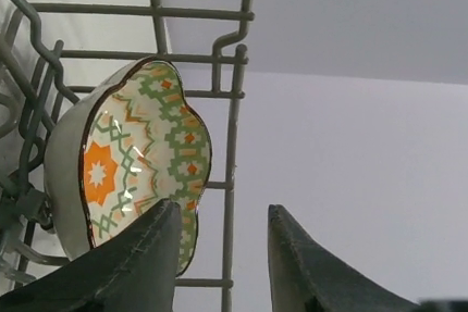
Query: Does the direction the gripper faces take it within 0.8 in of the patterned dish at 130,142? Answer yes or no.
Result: No
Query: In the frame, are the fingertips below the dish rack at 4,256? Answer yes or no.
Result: No
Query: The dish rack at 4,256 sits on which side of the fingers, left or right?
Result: Left
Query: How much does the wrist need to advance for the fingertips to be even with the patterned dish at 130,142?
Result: 2.0 in
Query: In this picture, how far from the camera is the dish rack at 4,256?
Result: 7.0 in
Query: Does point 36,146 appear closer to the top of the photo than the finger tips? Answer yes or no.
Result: Yes
